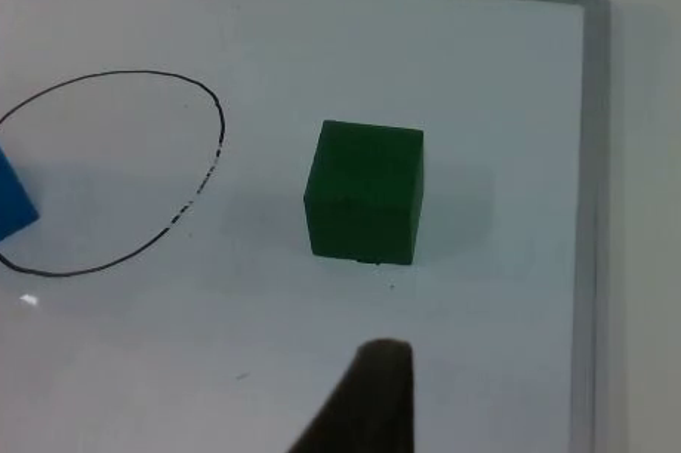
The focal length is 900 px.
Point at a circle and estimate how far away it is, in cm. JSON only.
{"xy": [107, 172], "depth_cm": 48.0}
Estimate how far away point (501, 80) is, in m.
0.529
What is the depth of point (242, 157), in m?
0.488
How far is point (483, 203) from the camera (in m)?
0.470
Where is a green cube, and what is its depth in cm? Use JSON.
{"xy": [364, 193], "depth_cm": 41.1}
